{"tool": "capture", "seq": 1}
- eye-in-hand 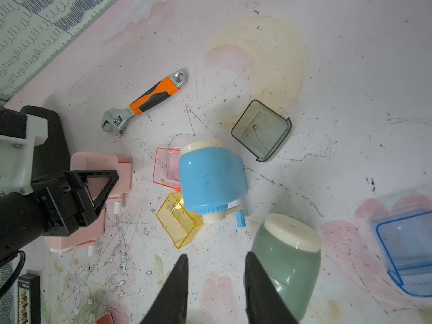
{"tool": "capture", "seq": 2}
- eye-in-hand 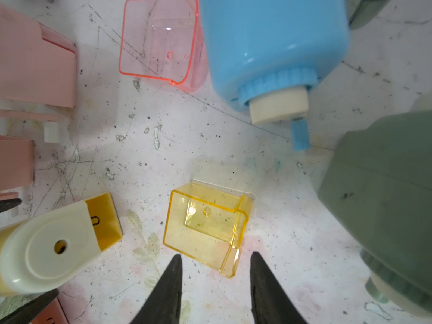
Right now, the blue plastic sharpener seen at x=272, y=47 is 3.7 in from the gripper tips.
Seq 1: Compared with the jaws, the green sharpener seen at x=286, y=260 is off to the right.
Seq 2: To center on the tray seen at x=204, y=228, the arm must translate left.
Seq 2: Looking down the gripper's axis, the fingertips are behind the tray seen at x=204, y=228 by 2.4 in.
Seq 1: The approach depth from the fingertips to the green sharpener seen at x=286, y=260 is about 1.4 in.
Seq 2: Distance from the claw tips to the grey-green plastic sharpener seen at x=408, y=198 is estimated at 3.3 in.
